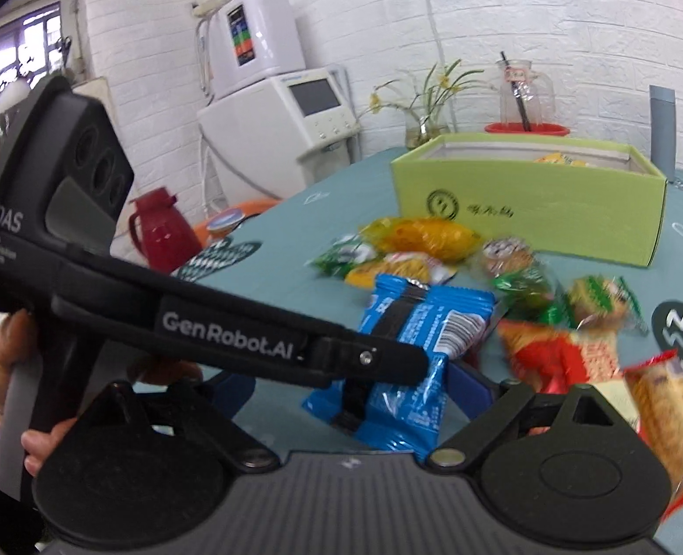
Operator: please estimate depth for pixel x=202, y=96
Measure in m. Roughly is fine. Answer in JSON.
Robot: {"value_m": 0.96}
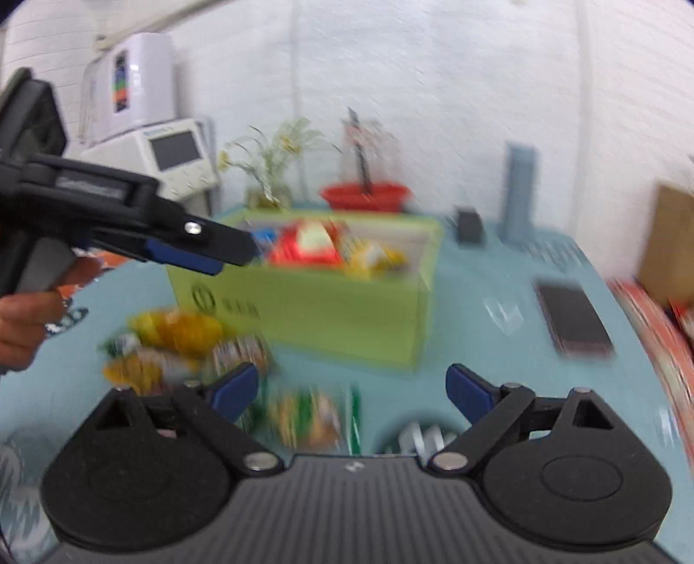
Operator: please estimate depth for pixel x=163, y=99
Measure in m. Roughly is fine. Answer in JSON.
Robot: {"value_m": 0.65}
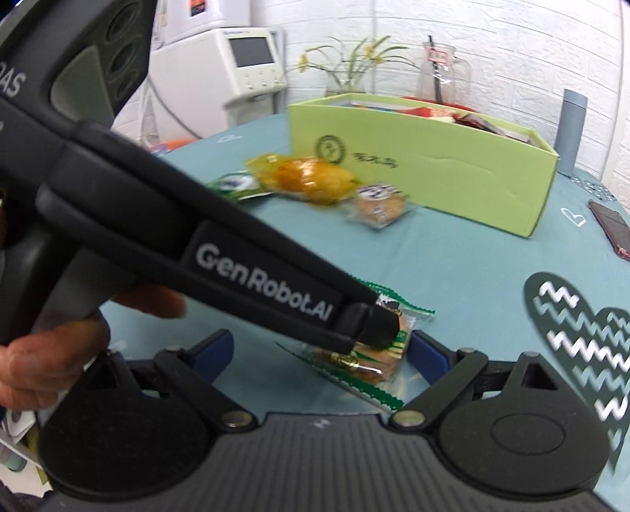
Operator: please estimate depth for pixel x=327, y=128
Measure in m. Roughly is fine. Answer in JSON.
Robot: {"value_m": 0.28}
